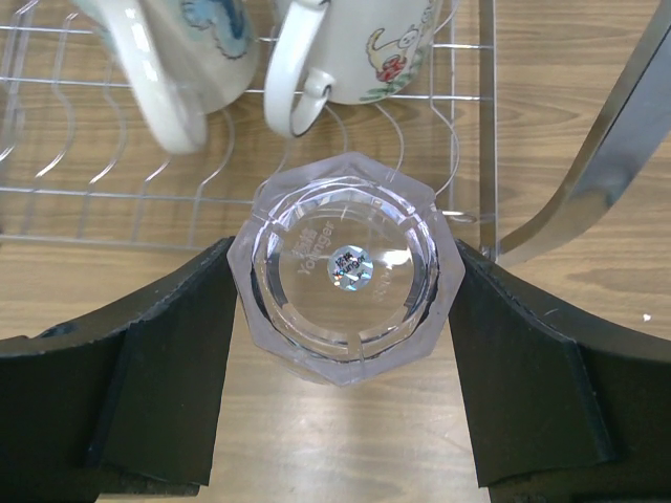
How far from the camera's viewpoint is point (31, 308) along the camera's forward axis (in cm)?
30.8

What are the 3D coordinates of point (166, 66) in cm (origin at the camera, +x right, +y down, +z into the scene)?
(-8.7, -9.4, 20.3)

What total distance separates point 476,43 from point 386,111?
0.365 feet

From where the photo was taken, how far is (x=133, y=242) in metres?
0.32

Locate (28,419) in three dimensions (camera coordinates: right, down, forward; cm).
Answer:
(-4.0, 2.1, 5.2)

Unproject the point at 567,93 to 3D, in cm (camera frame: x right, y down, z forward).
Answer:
(21.2, -15.0, 37.8)

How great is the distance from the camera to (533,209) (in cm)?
33.5

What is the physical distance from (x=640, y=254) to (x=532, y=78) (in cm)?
18.6

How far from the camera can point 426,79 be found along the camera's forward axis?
0.36 m

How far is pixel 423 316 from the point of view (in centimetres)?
12.1

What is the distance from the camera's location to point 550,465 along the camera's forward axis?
0.07 m

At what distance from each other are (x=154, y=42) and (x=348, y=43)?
0.304ft

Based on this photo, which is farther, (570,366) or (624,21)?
(624,21)

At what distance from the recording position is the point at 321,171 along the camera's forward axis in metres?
0.13

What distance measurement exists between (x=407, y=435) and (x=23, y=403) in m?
0.26

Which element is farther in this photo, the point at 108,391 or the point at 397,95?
the point at 397,95

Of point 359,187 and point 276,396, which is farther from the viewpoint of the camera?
point 276,396

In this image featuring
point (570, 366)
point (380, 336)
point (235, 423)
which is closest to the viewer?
point (570, 366)

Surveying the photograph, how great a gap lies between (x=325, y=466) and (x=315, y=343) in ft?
0.62

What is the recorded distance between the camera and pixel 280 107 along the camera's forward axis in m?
0.20

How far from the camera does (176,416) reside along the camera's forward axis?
0.09 meters

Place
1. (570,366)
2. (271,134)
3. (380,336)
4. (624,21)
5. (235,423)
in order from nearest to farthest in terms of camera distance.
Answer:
1. (570,366)
2. (380,336)
3. (235,423)
4. (271,134)
5. (624,21)

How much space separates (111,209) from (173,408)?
11.60 inches
